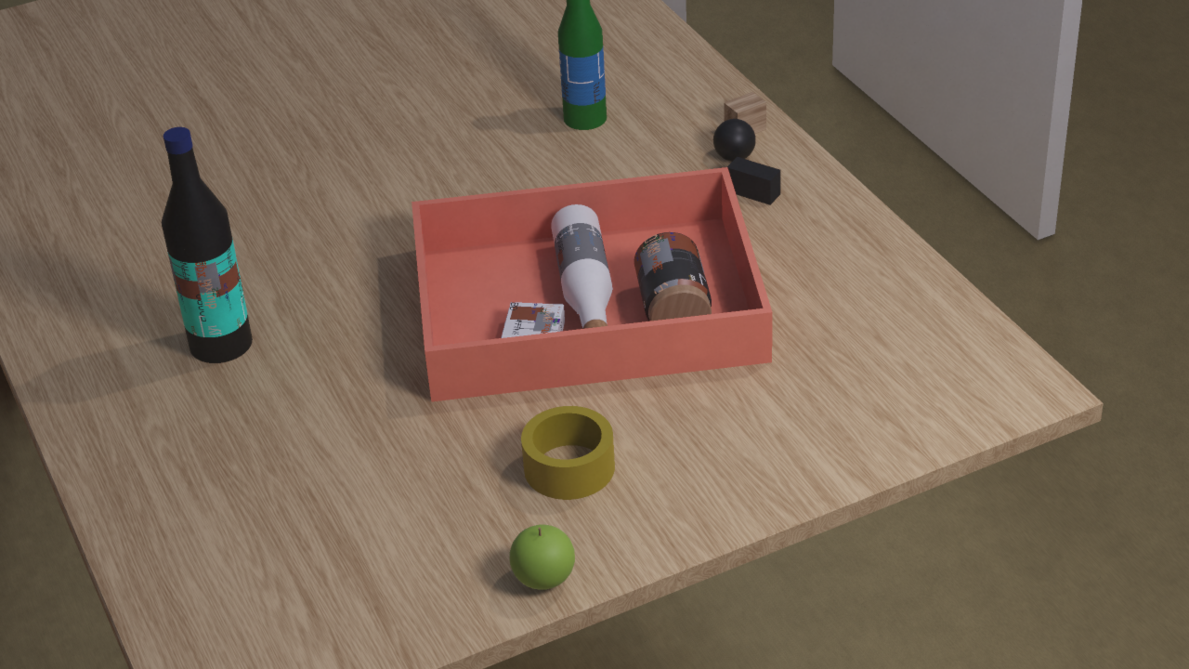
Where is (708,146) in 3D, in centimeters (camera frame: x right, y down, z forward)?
(15.4, -25.4, 271.5)

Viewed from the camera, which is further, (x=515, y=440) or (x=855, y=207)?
(x=855, y=207)

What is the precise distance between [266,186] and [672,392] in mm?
698

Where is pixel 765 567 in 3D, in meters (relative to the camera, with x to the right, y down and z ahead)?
(0.281, 0.382, 3.299)

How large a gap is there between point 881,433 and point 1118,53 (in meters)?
2.495

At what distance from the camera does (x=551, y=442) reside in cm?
225.0

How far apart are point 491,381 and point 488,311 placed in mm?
154

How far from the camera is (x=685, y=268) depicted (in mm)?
2373

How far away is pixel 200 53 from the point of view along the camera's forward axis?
2.972m

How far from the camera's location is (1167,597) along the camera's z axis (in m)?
3.204

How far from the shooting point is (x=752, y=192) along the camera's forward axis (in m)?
2.606

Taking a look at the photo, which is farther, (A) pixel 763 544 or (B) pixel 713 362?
(B) pixel 713 362

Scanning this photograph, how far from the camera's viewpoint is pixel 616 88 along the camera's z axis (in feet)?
9.317

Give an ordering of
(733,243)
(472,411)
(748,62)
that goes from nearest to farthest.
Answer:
(472,411), (733,243), (748,62)

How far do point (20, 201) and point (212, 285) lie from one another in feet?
1.635

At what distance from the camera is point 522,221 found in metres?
2.544

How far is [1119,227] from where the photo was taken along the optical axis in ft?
13.048
